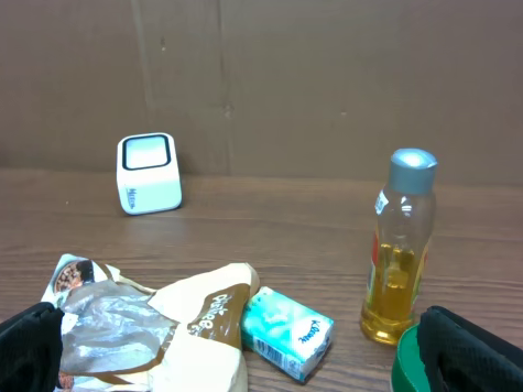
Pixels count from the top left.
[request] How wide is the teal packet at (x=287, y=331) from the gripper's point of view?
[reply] 74 mm
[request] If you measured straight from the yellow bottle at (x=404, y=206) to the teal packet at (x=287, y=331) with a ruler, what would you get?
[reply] 137 mm
